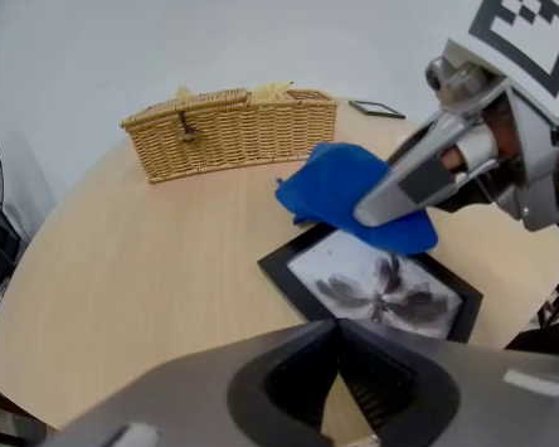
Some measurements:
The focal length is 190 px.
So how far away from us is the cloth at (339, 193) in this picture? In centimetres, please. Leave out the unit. 13.9
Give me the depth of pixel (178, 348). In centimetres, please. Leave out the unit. 11.9
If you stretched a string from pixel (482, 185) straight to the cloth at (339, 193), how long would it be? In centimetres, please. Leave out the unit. 12.0
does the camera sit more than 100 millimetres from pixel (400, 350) no
